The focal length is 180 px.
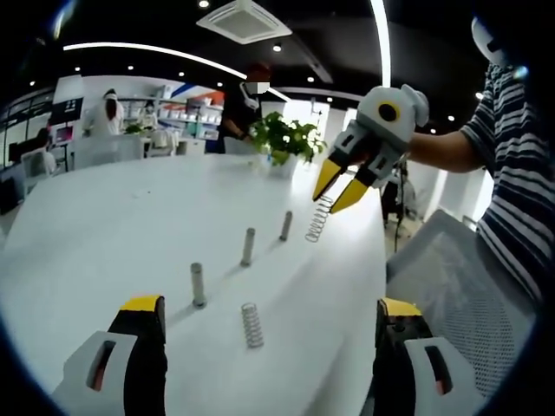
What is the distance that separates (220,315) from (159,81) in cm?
541.0

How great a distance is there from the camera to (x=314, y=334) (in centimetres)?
17.0

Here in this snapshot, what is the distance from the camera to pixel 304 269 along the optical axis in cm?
27.9

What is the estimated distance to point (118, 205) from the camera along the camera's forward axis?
0.32 metres

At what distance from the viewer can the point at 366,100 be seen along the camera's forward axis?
0.550ft

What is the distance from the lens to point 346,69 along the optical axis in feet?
9.32

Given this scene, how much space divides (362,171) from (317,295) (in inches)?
6.71

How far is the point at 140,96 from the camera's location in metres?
2.90

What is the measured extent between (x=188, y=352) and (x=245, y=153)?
4.866 feet

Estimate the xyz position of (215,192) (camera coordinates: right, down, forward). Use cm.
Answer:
(-17.6, -6.5, 52.4)

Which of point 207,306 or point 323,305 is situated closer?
point 207,306

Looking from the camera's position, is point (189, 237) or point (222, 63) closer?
point (189, 237)

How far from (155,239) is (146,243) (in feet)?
0.06

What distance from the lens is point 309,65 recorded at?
314.1cm

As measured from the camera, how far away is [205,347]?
5.16 inches

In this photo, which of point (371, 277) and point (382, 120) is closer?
point (382, 120)

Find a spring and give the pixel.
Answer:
(319, 219)

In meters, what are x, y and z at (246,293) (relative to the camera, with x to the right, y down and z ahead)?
(-0.035, 0.098, 0.212)
